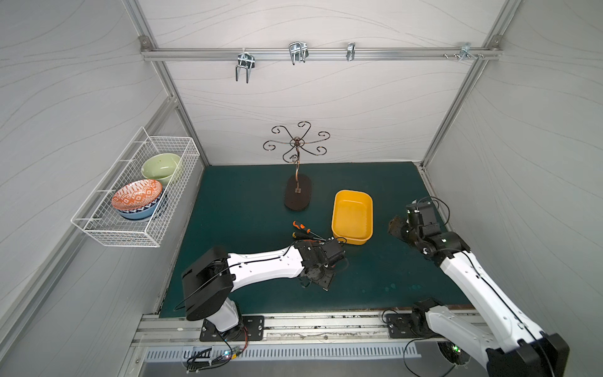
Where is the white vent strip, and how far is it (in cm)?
(357, 351), 71.6 cm
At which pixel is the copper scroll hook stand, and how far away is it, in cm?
(292, 155), 79.6 cm
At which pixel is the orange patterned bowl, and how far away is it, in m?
(144, 192), 0.657 m
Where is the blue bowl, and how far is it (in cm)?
(146, 211), 58.3 cm
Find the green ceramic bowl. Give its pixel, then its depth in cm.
(161, 166), 75.0 cm
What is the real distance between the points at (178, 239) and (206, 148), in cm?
46.0
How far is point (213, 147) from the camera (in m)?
1.180
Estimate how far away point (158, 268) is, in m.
0.854
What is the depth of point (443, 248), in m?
0.529
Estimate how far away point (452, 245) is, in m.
0.535
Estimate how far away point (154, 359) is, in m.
0.701
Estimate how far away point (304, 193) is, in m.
1.093
